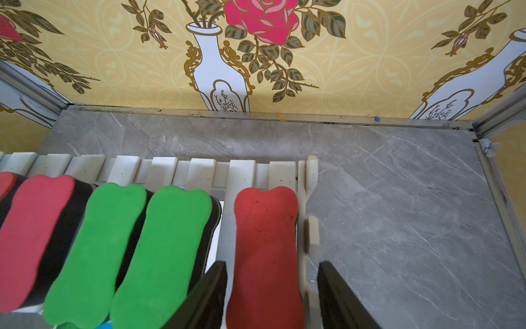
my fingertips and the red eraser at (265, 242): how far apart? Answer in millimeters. ~14 millimeters
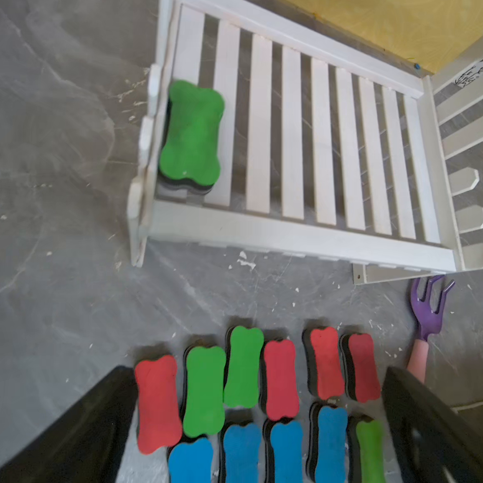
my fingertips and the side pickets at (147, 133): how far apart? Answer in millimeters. ~128 millimeters
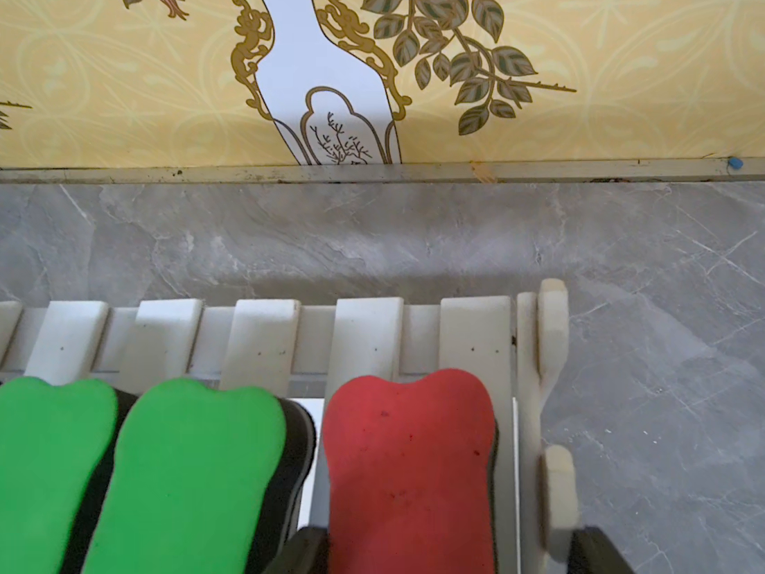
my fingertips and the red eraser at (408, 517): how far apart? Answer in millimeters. ~13 millimeters
